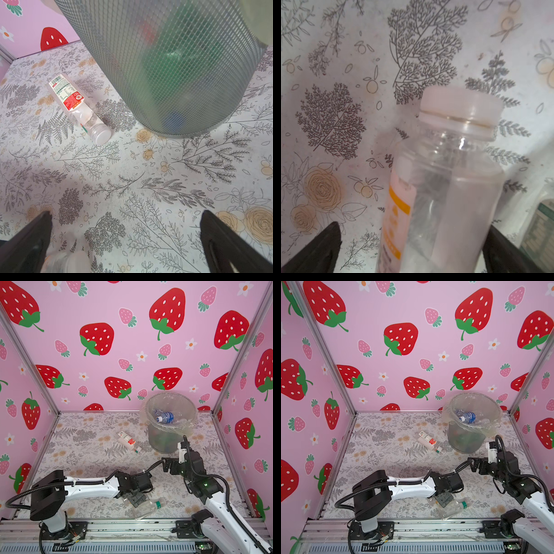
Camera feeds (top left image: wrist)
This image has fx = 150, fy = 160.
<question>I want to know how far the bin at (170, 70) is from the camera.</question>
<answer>14.9 cm</answer>
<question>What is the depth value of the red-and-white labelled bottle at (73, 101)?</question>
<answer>32.0 cm</answer>
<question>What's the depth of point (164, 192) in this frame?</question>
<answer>25.3 cm</answer>
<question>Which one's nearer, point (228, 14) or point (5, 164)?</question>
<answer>point (228, 14)</answer>
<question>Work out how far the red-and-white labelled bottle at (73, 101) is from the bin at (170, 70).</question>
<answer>24.1 cm</answer>
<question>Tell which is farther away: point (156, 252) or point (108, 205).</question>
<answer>point (108, 205)</answer>
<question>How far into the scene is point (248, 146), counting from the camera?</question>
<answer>24.4 cm</answer>
